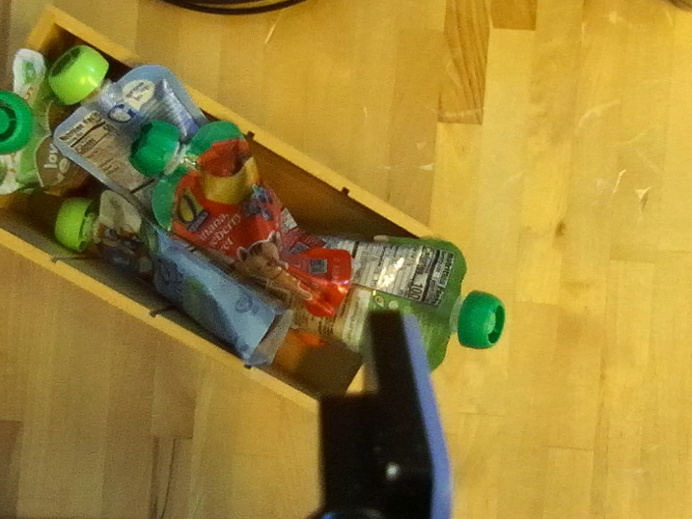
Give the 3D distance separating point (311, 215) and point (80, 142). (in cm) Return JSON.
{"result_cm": 14.5}
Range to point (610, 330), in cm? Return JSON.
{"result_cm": 64.3}
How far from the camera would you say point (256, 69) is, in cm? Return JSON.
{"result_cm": 65.0}
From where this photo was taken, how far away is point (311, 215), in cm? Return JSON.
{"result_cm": 61.8}
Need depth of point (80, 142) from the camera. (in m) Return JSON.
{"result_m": 0.562}
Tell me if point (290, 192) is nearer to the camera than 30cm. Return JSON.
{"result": false}
